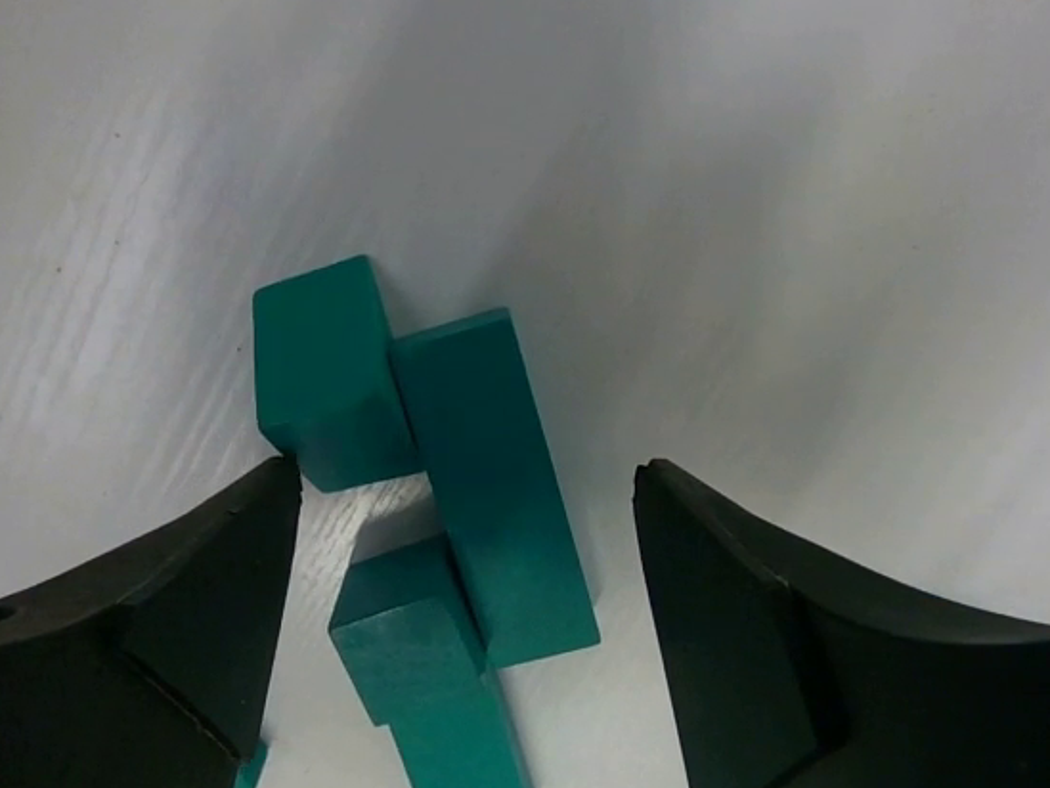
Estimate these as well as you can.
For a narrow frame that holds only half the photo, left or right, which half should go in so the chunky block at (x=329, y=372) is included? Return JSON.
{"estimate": "left"}

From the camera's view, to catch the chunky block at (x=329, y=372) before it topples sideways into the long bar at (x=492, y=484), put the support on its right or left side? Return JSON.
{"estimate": "right"}

